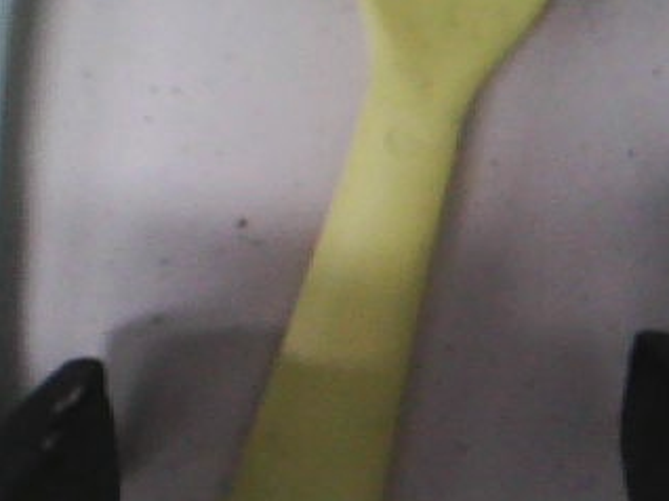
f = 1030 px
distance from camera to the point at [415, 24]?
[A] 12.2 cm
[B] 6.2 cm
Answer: [A] 12.2 cm
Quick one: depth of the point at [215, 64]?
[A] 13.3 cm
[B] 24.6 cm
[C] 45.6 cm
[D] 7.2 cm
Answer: [A] 13.3 cm
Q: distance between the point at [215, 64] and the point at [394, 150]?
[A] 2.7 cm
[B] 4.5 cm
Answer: [A] 2.7 cm
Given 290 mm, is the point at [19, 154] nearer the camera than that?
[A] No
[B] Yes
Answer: [B] Yes
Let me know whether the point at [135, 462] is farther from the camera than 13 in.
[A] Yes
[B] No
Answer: [B] No
